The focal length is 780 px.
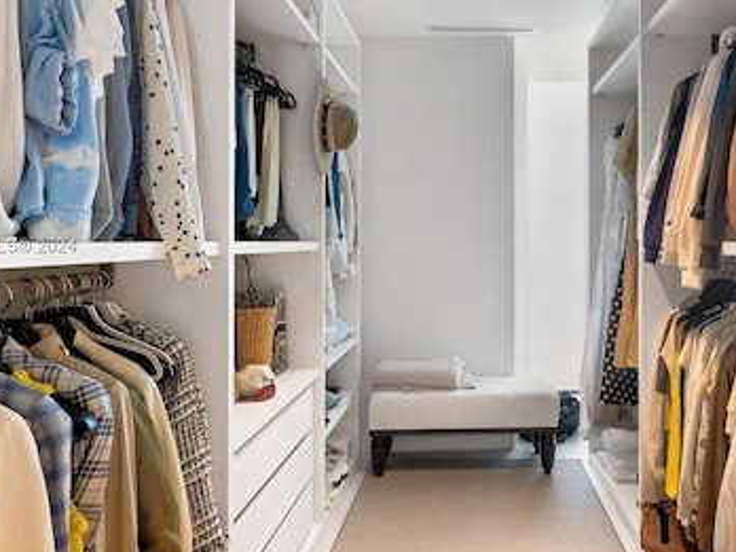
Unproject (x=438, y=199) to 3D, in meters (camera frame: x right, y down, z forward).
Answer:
(0.41, -0.43, 4.41)

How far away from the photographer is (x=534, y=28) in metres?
3.92

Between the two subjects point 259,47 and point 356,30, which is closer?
point 259,47

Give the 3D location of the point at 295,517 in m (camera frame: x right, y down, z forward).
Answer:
(-0.24, 0.82, 2.76)

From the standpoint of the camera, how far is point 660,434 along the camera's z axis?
249cm

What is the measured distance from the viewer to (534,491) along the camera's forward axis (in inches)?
140

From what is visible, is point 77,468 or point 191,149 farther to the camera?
point 191,149

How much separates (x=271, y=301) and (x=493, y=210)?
1869mm

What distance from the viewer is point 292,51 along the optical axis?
300 cm

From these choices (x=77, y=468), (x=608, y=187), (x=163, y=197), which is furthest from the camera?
(x=608, y=187)

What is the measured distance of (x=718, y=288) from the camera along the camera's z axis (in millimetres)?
2543

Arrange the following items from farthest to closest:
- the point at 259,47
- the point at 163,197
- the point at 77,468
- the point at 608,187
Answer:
the point at 608,187, the point at 259,47, the point at 163,197, the point at 77,468

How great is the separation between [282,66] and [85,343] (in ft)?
5.60

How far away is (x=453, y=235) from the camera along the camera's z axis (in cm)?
440

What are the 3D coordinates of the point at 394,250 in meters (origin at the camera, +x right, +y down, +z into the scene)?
(0.16, -0.14, 4.44)

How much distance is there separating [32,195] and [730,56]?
66.3 inches

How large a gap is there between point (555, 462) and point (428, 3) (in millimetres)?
2372

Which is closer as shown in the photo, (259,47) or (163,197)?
(163,197)

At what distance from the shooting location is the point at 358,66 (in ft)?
14.1

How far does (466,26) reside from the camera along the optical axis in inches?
159

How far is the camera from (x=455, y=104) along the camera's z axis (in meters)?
4.38

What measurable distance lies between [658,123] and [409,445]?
2.28 metres

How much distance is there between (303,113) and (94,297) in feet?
4.37
